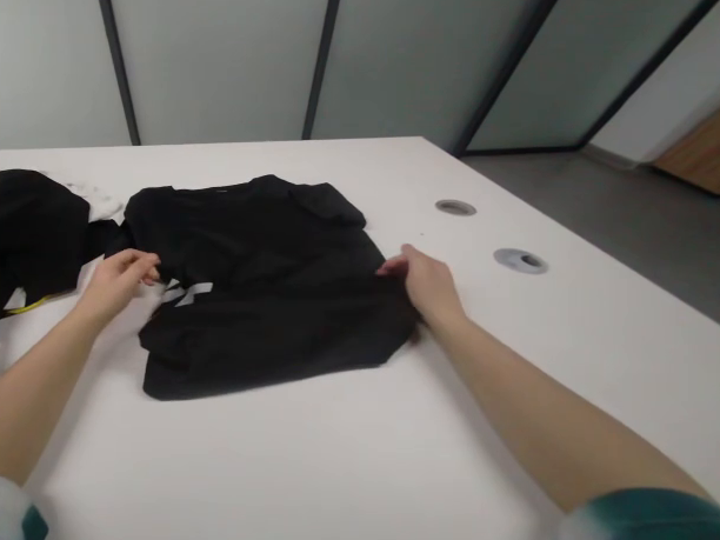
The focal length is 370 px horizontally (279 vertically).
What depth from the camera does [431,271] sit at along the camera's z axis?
493 millimetres

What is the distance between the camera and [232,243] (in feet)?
1.733

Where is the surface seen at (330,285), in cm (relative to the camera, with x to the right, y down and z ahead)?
(-3.8, 2.7, 50.5)

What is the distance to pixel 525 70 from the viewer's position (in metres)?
2.227

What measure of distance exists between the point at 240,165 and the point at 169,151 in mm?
222

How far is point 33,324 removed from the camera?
37.3 cm

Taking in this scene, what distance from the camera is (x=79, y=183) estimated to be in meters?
0.594

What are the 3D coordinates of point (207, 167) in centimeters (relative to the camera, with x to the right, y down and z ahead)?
(-31.9, -30.2, 74.1)

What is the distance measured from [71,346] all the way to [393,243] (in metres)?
0.501

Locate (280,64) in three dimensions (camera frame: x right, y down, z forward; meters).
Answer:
(-0.338, -1.355, 1.652)

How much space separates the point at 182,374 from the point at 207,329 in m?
0.061

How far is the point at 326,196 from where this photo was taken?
2.327 feet

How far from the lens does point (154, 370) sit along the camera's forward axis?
1.151 feet

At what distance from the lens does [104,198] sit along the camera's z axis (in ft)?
1.860

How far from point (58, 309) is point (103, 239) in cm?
15.7

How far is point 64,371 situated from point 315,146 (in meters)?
0.838

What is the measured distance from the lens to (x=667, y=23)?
2468 millimetres

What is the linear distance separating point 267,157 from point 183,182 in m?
0.238
